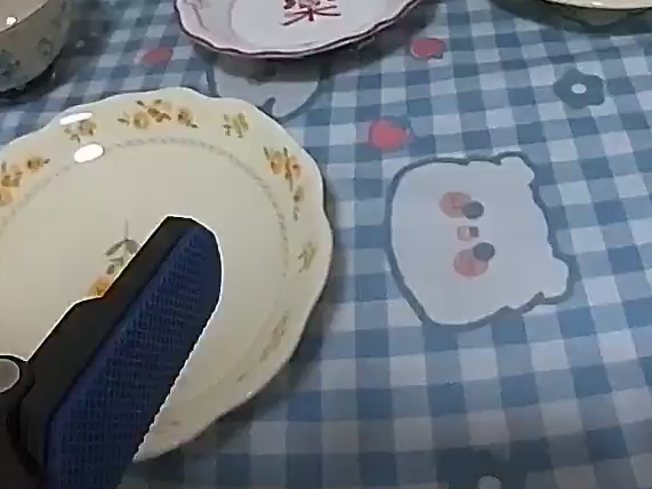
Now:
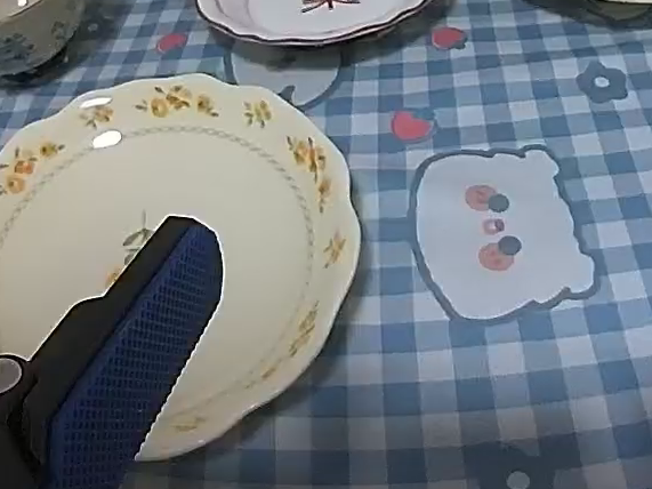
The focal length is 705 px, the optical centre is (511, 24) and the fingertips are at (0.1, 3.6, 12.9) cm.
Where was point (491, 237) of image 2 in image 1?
[465, 243]
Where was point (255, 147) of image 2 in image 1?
[233, 158]
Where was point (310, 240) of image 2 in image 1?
[285, 248]
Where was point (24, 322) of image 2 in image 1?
[10, 330]
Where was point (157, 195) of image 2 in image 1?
[136, 208]
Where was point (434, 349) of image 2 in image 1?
[407, 353]
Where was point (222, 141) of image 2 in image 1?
[201, 151]
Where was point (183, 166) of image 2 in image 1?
[163, 177]
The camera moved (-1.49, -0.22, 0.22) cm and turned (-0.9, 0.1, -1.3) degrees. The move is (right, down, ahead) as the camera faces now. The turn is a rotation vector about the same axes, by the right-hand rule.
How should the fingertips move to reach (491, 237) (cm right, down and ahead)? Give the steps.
Same point in image 1: (465, 243)
Lens distortion: small
Without the rotation = (465, 243) rotated by (0.9, -0.1, 1.3) degrees = (459, 230)
Shift in x = 459 - 491 = -32 px
Pixels from centre = 459 - 511 = -52 px
Depth = (focal length × move right - pixels from centre × move ahead) / shift = (705 × (-1.49) - (-52) × 0.22) / (-32) = (-1050.45 - (-11.44)) / (-32) = -1039.01 / (-32) = 32.5 cm
Right of the camera ≈ -0.9 cm
Down from the camera ≈ 10.1 cm
From the fingertips = (right, down, depth) - fingertips = (-0.9, 10.1, 32.5) - (0.1, 3.6, 12.9) = (-1.0, 6.5, 19.6) cm
Between the fingers? no
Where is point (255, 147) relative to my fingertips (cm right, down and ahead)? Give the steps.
Same point in image 1: (233, 158)
Lens distortion: too large to triangulate
Estimated depth ≈ 33.1 cm
Right of the camera ≈ -12.8 cm
Down from the camera ≈ 6.1 cm
From the fingertips = (right, down, depth) - fingertips = (-12.8, 6.1, 33.1) - (0.1, 3.6, 12.9) = (-12.9, 2.5, 20.2) cm
Between the fingers? no
